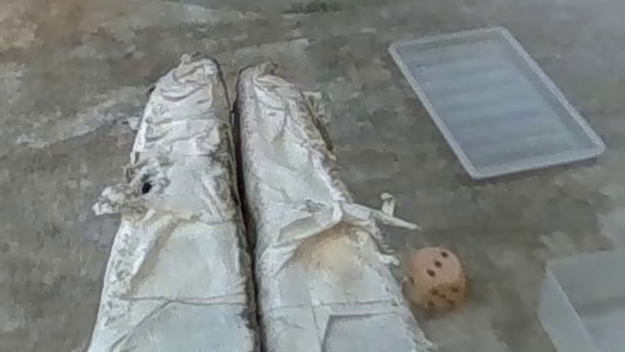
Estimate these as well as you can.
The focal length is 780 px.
The photo places the spot at column 369, row 160 at a depth of 40.1 in.
Comparing how far the spot at column 554, row 11 and the spot at column 118, row 84 are from the camera, the farther is the spot at column 554, row 11.
The actual distance between the spot at column 118, row 84 and the spot at column 88, row 146 is close to 5.0 in.
The spot at column 88, row 146 has a depth from the camera of 39.2 in.
